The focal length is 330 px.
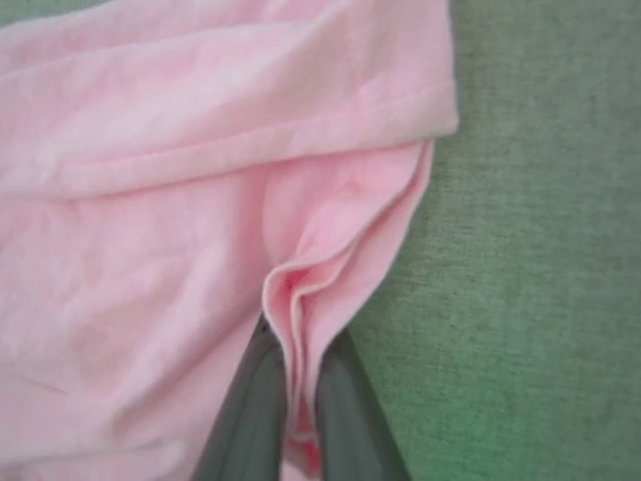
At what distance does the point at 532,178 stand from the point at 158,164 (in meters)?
0.102

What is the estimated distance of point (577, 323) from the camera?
0.083m

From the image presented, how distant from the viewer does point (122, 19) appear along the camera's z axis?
101 millimetres

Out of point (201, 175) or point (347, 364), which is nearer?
point (347, 364)

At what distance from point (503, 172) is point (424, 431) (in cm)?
7.0

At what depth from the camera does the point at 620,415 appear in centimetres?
8.1

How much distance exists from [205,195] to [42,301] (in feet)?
0.222

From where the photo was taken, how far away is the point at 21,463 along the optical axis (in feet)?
0.321

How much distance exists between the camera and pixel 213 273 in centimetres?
9.1

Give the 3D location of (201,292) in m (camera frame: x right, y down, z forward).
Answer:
(-0.034, 0.015, 0.091)

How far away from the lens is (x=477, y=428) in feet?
0.277

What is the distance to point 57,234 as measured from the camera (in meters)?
0.103

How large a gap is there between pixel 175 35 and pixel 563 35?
0.364 ft

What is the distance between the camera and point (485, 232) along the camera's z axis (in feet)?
0.287

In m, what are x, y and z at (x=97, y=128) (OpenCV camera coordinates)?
(-0.069, -0.035, 0.097)
